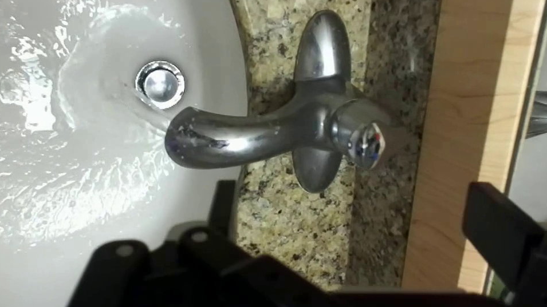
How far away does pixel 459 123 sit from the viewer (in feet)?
0.940

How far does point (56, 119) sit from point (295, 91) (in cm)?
24.8

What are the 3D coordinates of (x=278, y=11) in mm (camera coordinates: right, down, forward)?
(4, -112, 329)

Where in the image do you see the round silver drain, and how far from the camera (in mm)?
(161, 85), 462 mm

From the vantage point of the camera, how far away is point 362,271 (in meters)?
0.423

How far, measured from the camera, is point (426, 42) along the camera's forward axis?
306mm

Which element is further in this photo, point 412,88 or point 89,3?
point 89,3

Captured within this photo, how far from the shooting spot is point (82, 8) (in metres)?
0.399

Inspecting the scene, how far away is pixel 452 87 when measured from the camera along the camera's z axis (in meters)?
0.287

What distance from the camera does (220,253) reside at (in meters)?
0.108

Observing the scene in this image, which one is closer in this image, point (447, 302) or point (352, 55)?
point (447, 302)

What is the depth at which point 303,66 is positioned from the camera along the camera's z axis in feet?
1.124

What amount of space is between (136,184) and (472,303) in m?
0.419

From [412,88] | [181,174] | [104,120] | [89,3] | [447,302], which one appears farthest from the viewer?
[181,174]

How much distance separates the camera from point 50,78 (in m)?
0.407

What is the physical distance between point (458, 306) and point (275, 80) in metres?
0.275

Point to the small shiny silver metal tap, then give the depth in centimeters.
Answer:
(310, 118), 30.1 centimeters

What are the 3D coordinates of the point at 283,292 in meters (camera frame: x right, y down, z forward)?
(0.002, 0.029, 0.087)

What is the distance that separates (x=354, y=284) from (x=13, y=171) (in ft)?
1.172
